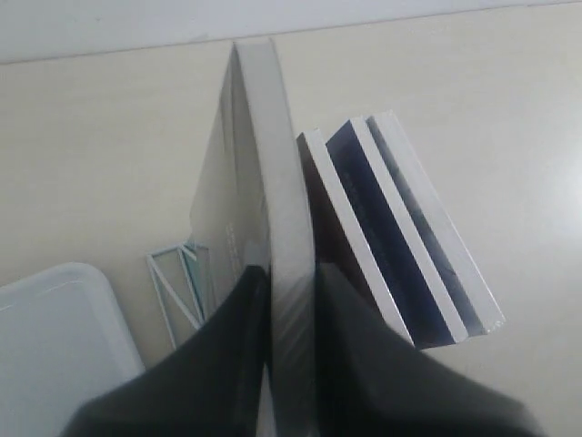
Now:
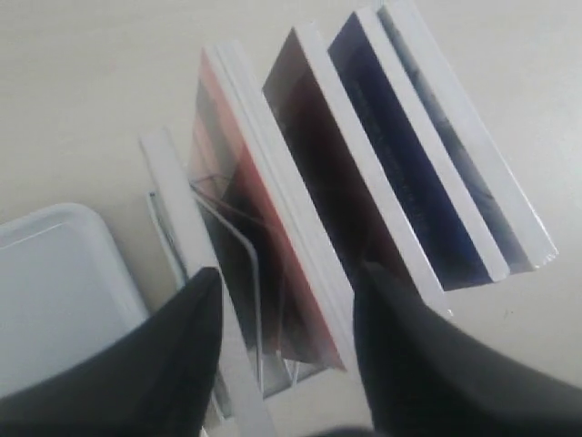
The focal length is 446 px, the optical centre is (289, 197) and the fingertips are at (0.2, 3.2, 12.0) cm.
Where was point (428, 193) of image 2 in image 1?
[404, 266]
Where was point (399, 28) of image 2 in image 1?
[383, 134]
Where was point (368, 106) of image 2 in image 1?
[357, 194]
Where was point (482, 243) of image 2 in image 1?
[447, 311]
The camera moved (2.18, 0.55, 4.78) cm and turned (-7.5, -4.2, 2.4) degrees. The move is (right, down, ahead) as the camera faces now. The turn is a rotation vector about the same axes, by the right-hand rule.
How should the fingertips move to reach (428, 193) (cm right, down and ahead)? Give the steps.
Match in image 1: (404, 266)
Lens distortion: small
Corrected for the turn = (404, 266) rotated by (7.5, 4.2, -2.4) degrees = (440, 202)
Disparity in x = 440 − 428 = 12 px
Pixels from centre = 440 − 289 = 151 px
Depth = (focal length × move right − pixels from centre × move ahead) ÷ disparity = (446 × 2.18 − 151 × 4.78) ÷ 12 = (972.28 − 721.78) ÷ 12 = 250.5 ÷ 12 = 20.9 cm
Right of the camera = (x − centre x) × depth ÷ focal length = (428 − 289) × 20.9 ÷ 446 = 6.5 cm
Down from the camera = (y − centre y) × depth ÷ focal length = (193 − 197) × 20.9 ÷ 446 = -0.2 cm
Offset = (right, down, depth) − fingertips = (6.5, -0.2, 20.9) − (0.2, 3.2, 12.0) = (6.3, -3.4, 8.9) cm
Between the fingers? no
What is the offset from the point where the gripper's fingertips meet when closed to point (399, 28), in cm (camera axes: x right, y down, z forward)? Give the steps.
Match in image 1: (383, 134)
Lens distortion: small
Corrected for the turn = (383, 134) rotated by (7.5, 4.2, -2.4) degrees = (417, 66)
Disparity in y = 66 − 28 = 38 px
Pixels from centre = 66 − 197 = -131 px
Depth = (focal length × move down − pixels from centre × move ahead) ÷ disparity = (446 × 0.55 − (-131) × 4.78) ÷ 38 = (245.3 − (-626.18)) ÷ 38 = 871.48 ÷ 38 = 22.9 cm
Right of the camera = (x − centre x) × depth ÷ focal length = (399 − 289) × 22.9 ÷ 446 = 5.6 cm
Down from the camera = (y − centre y) × depth ÷ focal length = (28 − 197) × 22.9 ÷ 446 = -8.7 cm
Offset = (right, down, depth) − fingertips = (5.6, -8.7, 22.9) − (0.2, 3.2, 12.0) = (5.4, -11.9, 10.9) cm
Between the fingers? no
